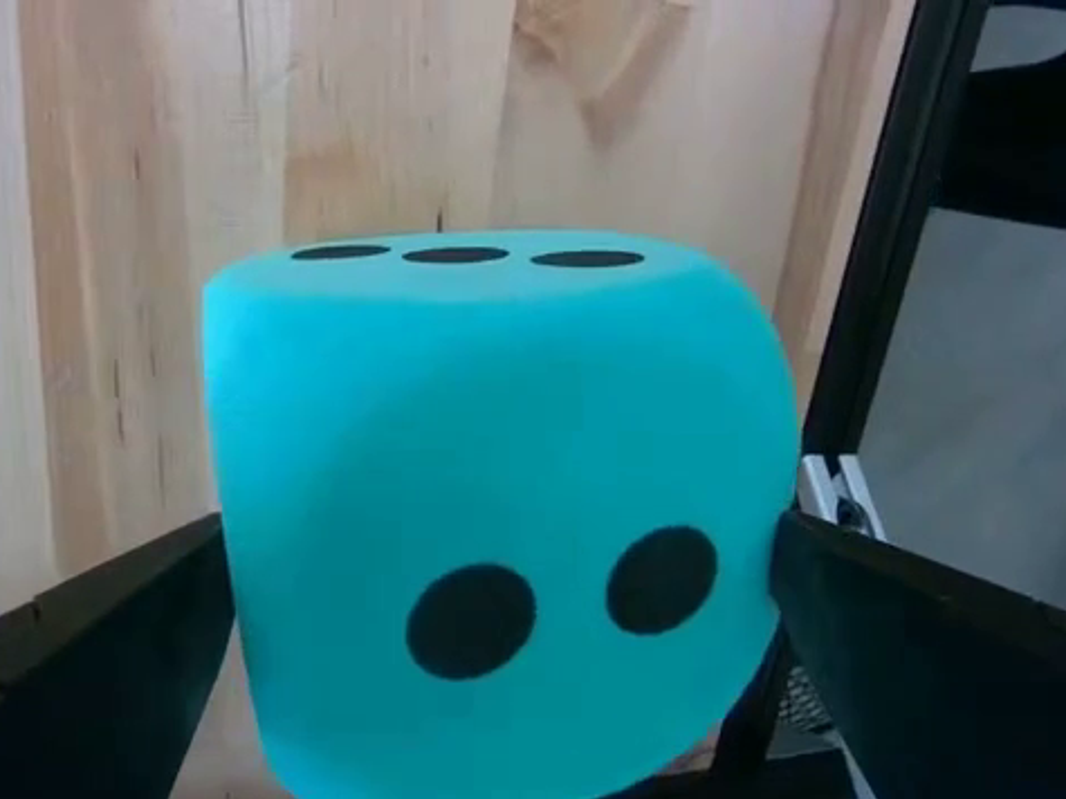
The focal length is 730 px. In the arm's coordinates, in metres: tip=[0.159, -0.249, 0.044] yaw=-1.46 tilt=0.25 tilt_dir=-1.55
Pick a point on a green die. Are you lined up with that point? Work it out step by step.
Green die: pixel (483, 449)
Going straight down, the gripper lands at: (511, 536)
Offset right in the picture ≈ -0.010 m
Offset up in the picture ≈ 0.022 m
Picture right, in the arm's axes = (cos(yaw), sin(yaw)) = (cos(-1.46), sin(-1.46)) = (0.111, -0.994)
Picture up, in the arm's axes = (-sin(yaw), cos(yaw)) = (0.994, 0.111)
Move = offset right * picture right + offset up * picture up = -0.010 * (0.111, -0.994) + 0.022 * (0.994, 0.111) = (0.021, 0.012) m
New position = tip + move = (0.159, -0.249) + (0.021, 0.012) = (0.180, -0.237) m
Distance to move = sqrt(0.021^2 + 0.012^2) = 0.024 m
Lined up (within 0.02 m)? 0.024 >= 0.02, so no
